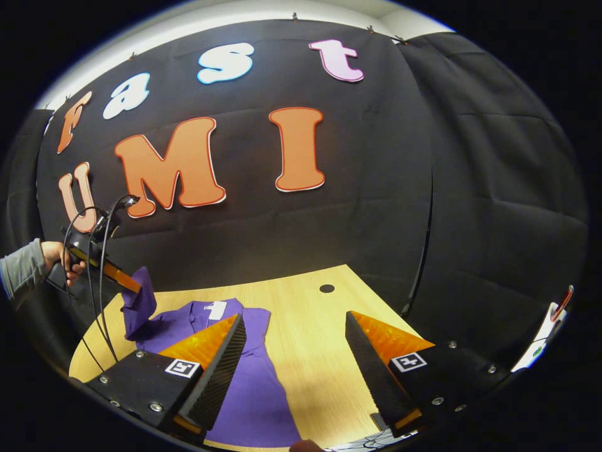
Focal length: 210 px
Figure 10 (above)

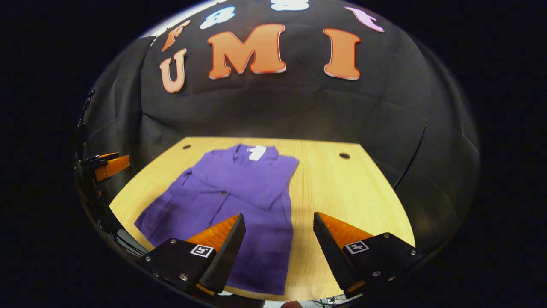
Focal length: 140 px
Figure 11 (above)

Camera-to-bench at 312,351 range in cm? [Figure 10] 40.4 cm
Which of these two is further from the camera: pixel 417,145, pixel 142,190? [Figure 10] Pixel 417,145
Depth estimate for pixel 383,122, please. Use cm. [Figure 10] 57.4 cm
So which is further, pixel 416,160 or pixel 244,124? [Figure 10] Pixel 416,160
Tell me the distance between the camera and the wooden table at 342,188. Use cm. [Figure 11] 39.0 cm
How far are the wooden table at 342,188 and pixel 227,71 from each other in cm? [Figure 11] 68.2 cm
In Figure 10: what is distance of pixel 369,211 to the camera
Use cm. 73.1 cm
